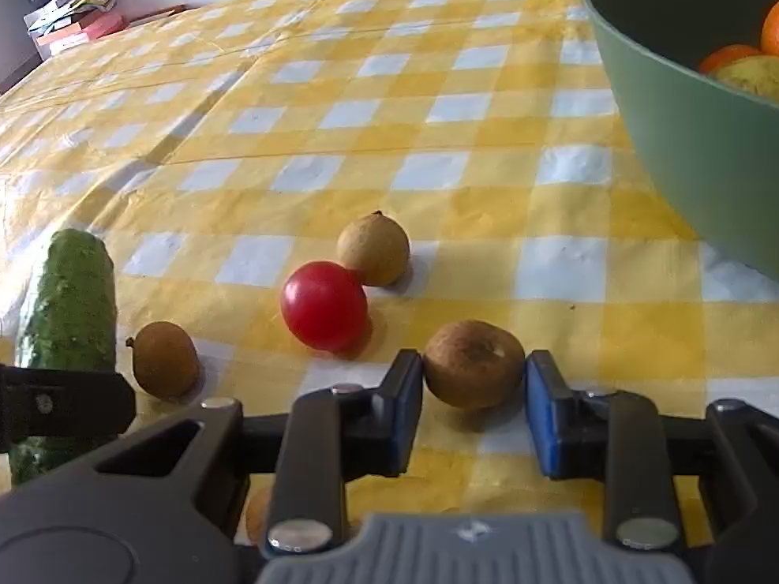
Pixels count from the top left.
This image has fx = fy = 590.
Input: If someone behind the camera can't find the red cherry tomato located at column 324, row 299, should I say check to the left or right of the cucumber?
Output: right
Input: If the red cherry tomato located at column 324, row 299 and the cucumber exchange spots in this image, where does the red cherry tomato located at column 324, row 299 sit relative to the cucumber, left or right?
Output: left
